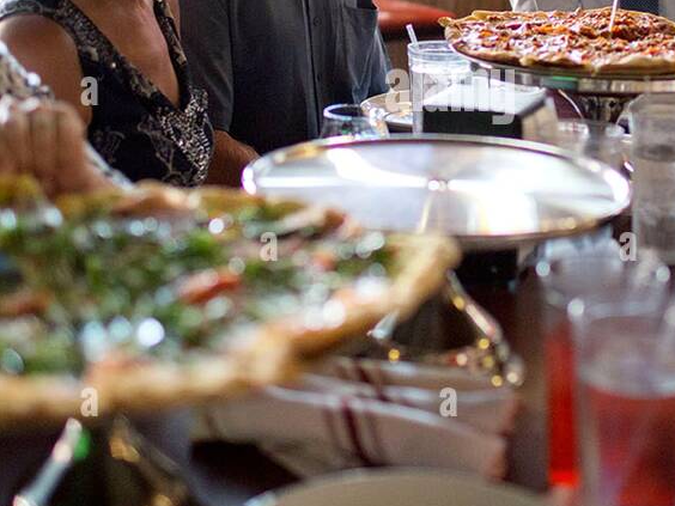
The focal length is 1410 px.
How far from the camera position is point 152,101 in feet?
7.45

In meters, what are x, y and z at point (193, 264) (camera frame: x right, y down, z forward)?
(-0.13, 0.01, 1.29)

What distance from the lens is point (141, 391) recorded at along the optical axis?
3.25ft

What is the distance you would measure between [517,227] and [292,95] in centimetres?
158

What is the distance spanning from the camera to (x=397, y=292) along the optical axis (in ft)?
3.76

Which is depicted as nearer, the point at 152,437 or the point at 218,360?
the point at 218,360

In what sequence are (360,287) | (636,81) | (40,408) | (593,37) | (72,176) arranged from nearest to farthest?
1. (40,408)
2. (360,287)
3. (72,176)
4. (636,81)
5. (593,37)

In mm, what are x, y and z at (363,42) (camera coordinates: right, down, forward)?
(58, -481, 3215)

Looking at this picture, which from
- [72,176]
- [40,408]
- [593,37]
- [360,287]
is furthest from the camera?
[593,37]

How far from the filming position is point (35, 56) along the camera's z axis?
2.16 m

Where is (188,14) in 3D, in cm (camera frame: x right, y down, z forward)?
(-30, -48, 284)

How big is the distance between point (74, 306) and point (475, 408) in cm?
38

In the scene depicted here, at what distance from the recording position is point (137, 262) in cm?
129

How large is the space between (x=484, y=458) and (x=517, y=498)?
106 millimetres

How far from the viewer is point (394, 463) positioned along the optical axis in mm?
1296

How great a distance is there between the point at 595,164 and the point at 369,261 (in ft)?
1.85

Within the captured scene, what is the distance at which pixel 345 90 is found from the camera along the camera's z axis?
3.15 meters

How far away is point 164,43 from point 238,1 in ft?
1.88

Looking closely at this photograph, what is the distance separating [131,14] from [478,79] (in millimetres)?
589

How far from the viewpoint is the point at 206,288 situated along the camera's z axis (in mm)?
1217

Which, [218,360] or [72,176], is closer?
[218,360]

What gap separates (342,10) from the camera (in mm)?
3144

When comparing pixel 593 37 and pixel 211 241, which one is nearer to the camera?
pixel 211 241
